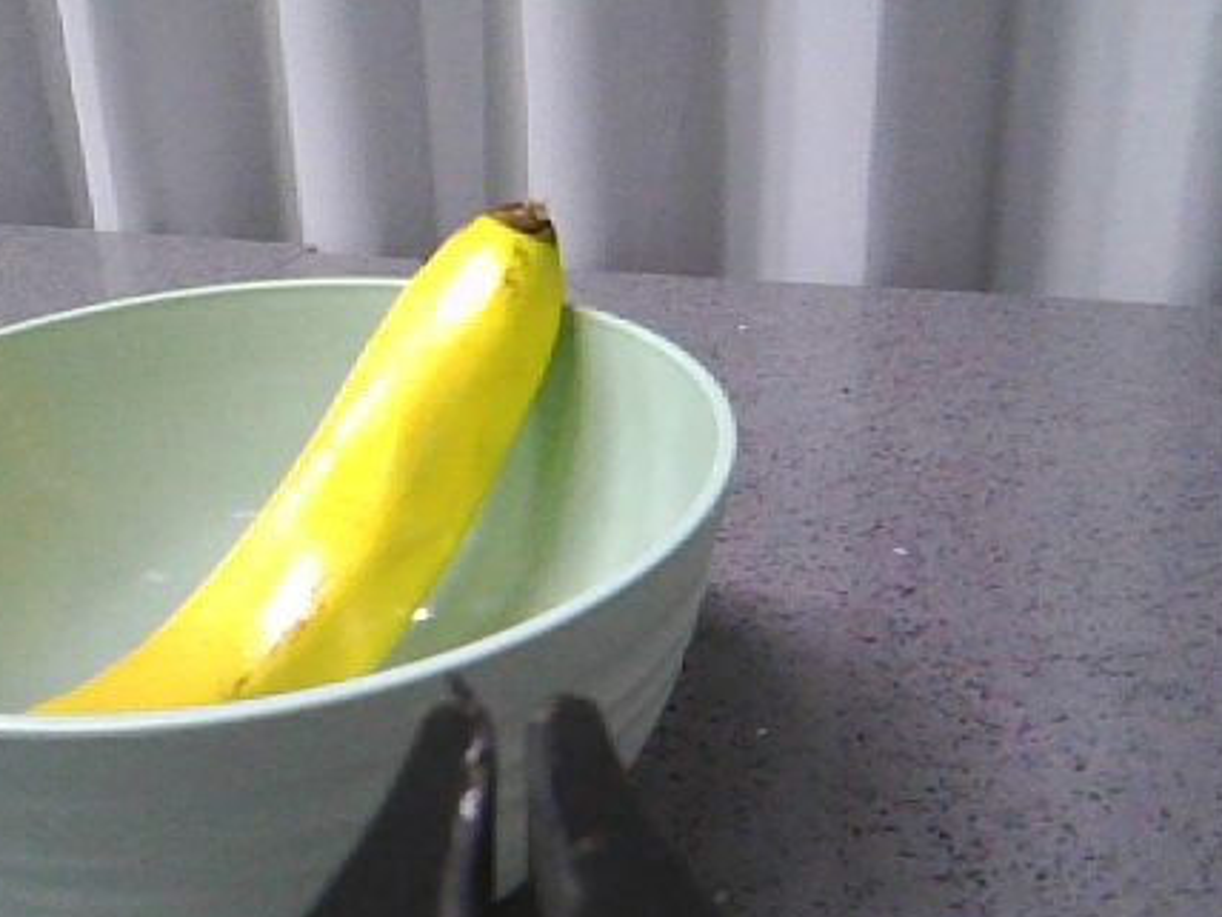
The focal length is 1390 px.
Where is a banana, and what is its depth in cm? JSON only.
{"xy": [358, 532], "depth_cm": 31.0}
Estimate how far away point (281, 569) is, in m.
0.308
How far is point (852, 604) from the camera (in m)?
0.392
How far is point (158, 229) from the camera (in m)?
0.810
